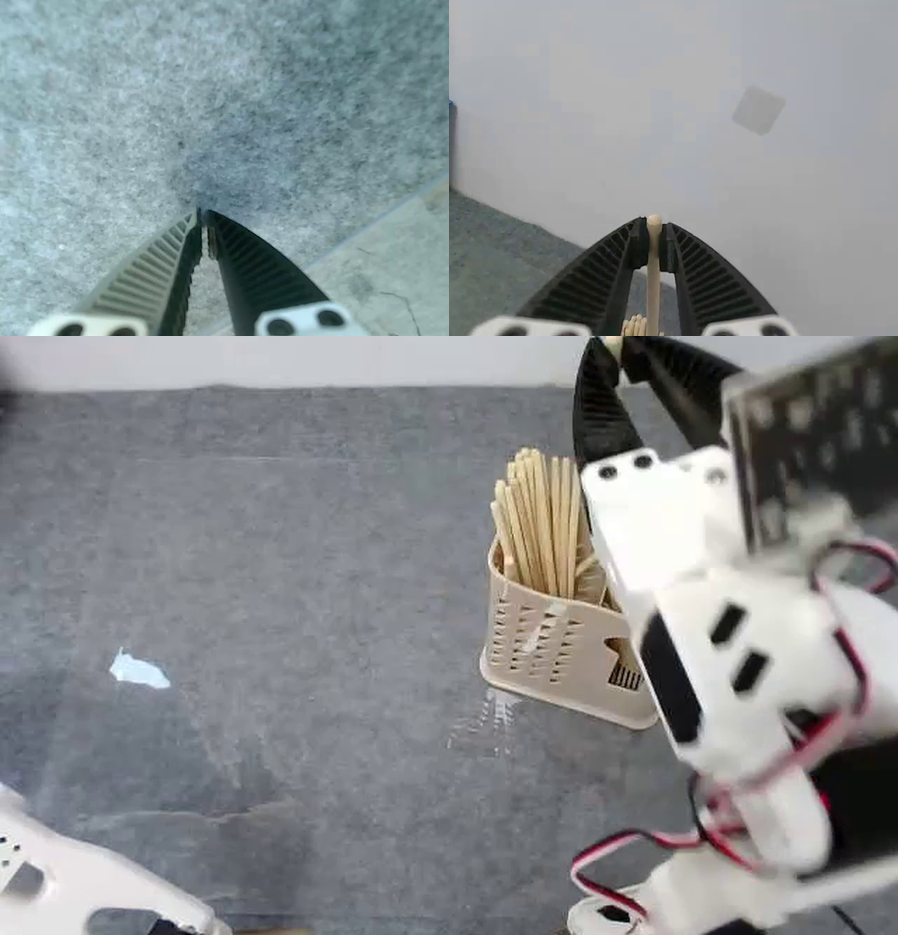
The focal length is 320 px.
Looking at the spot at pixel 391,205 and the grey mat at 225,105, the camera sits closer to the grey mat at 225,105.
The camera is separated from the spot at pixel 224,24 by 8.1 centimeters.
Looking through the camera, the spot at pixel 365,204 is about 12.0 centimeters away.
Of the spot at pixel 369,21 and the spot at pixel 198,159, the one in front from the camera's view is the spot at pixel 369,21.
